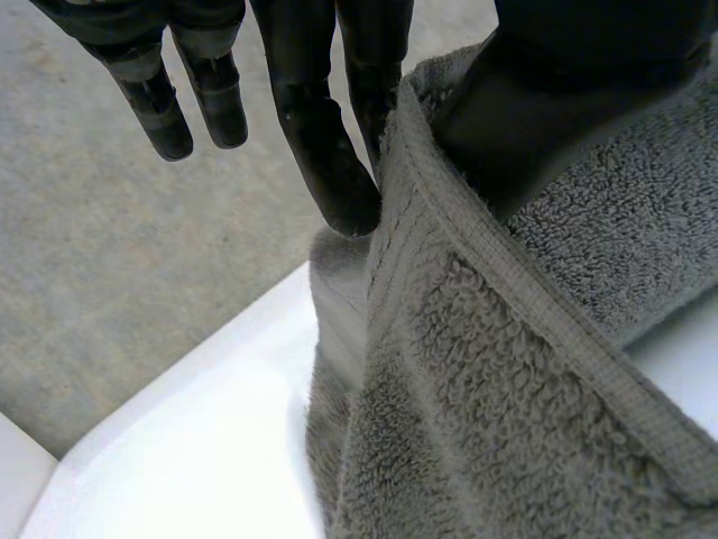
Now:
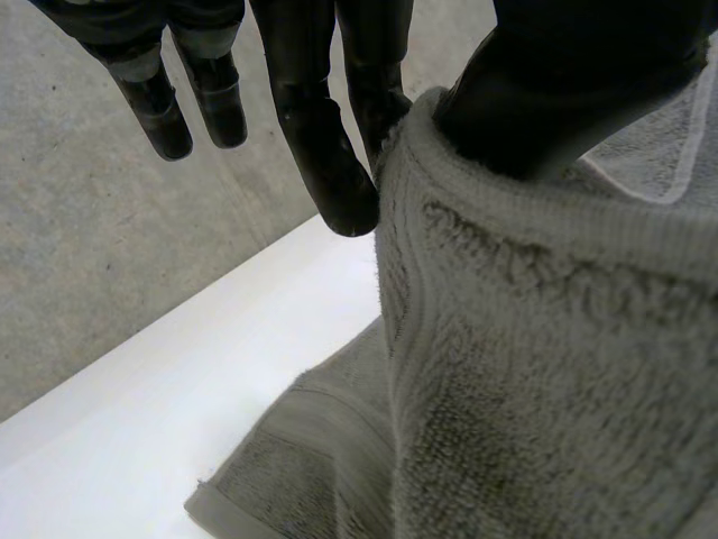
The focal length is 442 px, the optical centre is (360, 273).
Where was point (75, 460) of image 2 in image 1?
[203, 405]
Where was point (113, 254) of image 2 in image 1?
[229, 226]
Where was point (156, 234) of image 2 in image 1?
[265, 205]
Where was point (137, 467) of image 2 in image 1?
[253, 406]
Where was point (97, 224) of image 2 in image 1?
[212, 198]
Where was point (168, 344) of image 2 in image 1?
[282, 305]
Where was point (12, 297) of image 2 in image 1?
[150, 270]
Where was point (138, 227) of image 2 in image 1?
[248, 199]
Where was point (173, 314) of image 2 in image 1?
[286, 281]
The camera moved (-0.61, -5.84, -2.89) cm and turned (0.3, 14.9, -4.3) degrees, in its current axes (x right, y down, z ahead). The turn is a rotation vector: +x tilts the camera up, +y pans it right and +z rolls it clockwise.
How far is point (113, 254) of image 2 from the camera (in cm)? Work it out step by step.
Same point in image 1: (229, 226)
Lens distortion: small
With the camera's turn undone = (229, 226) rotated by (-0.3, -14.9, 4.3) degrees = (95, 207)
Disparity in y = 207 - 254 = -47 px
Pixels from centre = 207 - 273 = -66 px
Depth = (focal length × move down - pixels from centre × move ahead) / disparity = (442 × (-5.84) - (-66) × (-2.89)) / (-47) = (-2581.28 - 190.74) / (-47) = -2772.02 / (-47) = 59.0 cm
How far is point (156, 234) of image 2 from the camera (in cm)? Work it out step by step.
Same point in image 1: (265, 205)
Lens distortion: small
With the camera's turn undone = (265, 205) rotated by (-0.3, -14.9, 4.3) degrees = (141, 189)
Disparity in y = 189 - 234 = -45 px
Pixels from centre = 189 - 273 = -84 px
Depth = (focal length × move down - pixels from centre × move ahead) / disparity = (442 × (-5.84) - (-84) × (-2.89)) / (-45) = (-2581.28 - 242.76) / (-45) = -2824.04 / (-45) = 62.8 cm
